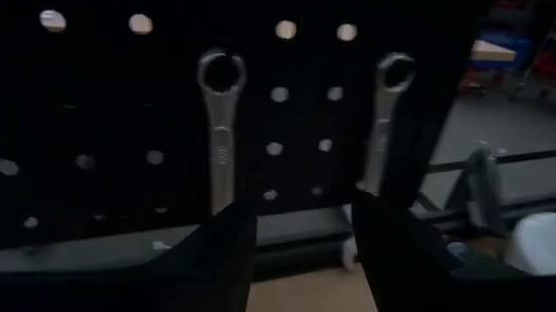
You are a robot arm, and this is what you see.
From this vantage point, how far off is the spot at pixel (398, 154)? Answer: 22.0 cm
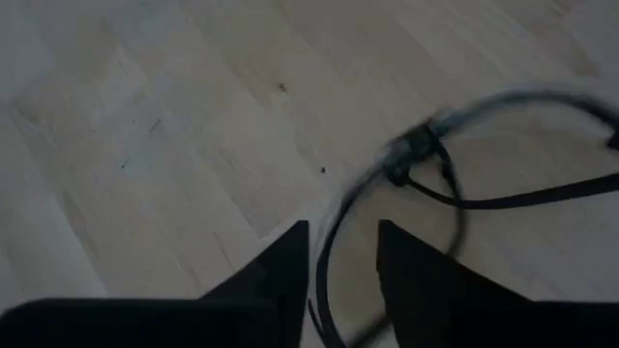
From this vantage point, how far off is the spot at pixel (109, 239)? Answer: 17.2 cm
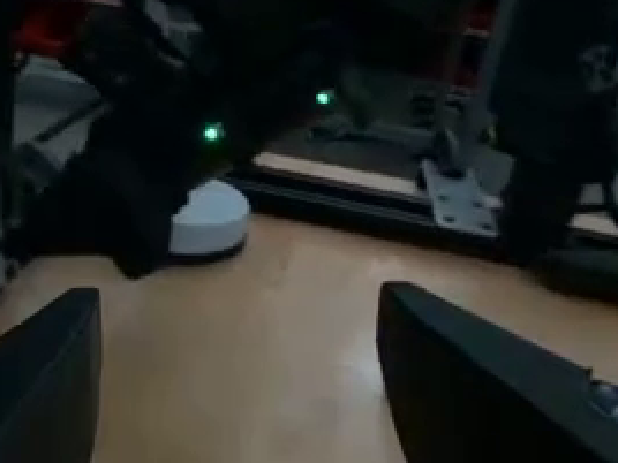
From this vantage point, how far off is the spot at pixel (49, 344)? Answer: 8.0 cm
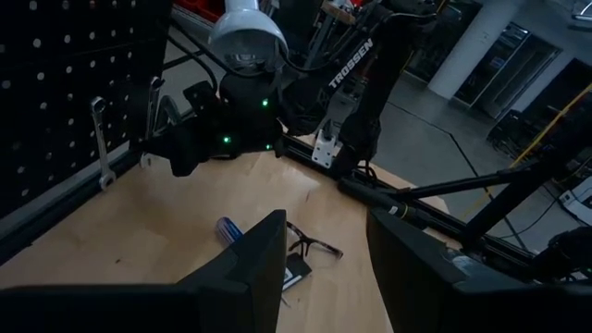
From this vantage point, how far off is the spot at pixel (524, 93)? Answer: 550.9 cm
